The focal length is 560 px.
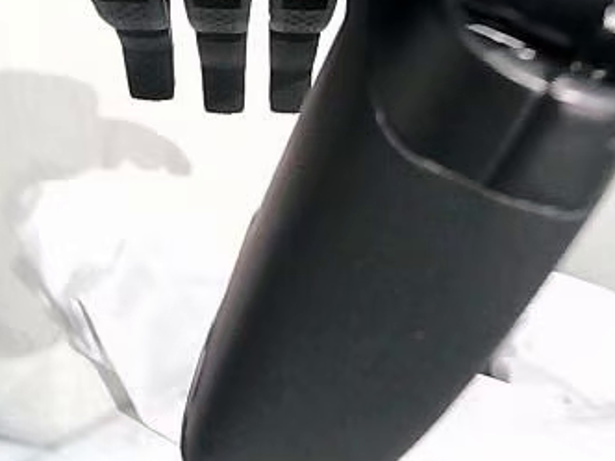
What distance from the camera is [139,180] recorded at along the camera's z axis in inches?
11.00

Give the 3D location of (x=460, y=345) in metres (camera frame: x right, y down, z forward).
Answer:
(0.019, 0.014, 0.074)

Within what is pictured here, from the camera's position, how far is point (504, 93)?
52 mm

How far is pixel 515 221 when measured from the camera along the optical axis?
6.2 cm

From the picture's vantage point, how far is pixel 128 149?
27.9 cm

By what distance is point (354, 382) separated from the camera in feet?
0.265

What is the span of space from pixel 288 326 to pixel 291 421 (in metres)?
0.019

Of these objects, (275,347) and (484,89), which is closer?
(484,89)

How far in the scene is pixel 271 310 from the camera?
0.251 ft

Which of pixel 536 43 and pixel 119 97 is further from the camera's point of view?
pixel 119 97

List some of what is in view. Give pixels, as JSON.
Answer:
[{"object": "garment", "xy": [432, 448]}]

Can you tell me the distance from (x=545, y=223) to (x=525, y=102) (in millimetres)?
15

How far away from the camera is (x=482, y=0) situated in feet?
0.178

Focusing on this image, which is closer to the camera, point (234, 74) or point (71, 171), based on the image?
point (234, 74)

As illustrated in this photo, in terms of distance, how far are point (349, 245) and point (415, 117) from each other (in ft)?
0.058

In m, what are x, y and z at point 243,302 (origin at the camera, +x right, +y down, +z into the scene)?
(-0.009, 0.010, 0.081)

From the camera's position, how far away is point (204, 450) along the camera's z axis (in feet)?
0.329

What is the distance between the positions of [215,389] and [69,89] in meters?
0.228
